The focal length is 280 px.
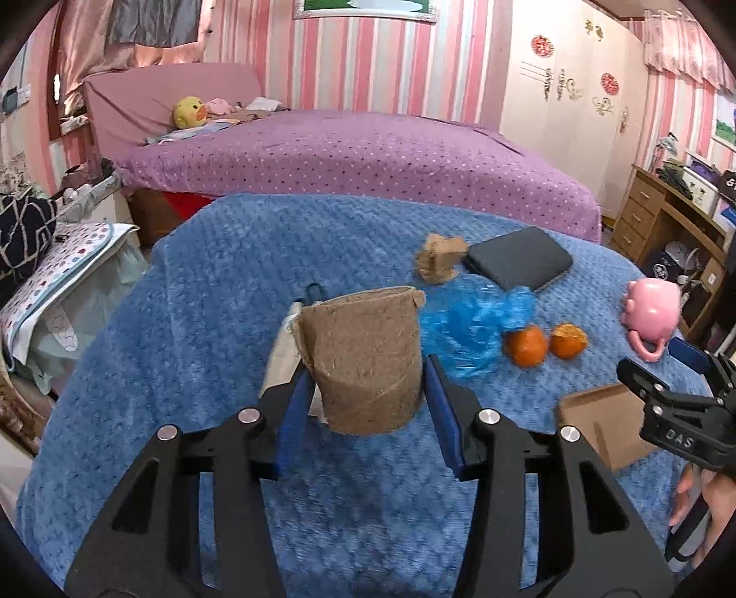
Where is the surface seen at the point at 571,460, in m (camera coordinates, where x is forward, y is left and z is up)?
(0.051, -0.054, -0.044)

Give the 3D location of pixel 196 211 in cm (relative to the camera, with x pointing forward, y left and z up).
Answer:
(94.4, 67.9, 32.2)

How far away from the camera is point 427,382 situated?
0.11 metres

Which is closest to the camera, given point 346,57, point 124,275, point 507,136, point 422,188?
point 124,275

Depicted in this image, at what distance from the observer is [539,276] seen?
0.27 m

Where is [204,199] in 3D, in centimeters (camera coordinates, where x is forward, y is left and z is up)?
(91.4, 62.3, 35.6)

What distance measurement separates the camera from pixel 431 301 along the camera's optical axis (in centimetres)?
20.4

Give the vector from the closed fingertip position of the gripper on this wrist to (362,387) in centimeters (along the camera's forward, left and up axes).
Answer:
(-2.6, 0.2, -0.1)

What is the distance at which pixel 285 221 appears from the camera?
0.31 meters

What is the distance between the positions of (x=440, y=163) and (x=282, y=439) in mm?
905

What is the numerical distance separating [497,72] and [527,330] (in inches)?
102.61

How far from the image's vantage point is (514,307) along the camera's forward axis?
18.9 cm

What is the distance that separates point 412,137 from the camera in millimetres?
998

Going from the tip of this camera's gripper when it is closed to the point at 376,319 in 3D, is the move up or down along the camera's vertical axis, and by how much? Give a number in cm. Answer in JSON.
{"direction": "up", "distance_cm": 2.5}

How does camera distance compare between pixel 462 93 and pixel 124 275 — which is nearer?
pixel 124 275

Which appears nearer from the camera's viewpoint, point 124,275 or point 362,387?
point 362,387

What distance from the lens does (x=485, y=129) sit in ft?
6.22

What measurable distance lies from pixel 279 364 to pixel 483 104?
115.30 inches

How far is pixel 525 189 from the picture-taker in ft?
2.62

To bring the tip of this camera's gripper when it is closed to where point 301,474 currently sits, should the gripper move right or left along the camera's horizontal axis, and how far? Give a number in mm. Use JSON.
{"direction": "left", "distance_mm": 36}

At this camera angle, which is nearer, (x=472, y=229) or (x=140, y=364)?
(x=140, y=364)

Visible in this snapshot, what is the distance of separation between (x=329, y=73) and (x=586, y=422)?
2.97 m

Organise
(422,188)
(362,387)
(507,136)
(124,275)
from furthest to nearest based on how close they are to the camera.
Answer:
1. (507,136)
2. (422,188)
3. (124,275)
4. (362,387)

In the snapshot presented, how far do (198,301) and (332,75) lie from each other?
282.0 centimetres

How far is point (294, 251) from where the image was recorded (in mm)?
274

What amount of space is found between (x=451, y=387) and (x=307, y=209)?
297 millimetres

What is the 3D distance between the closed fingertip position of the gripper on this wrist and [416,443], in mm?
65
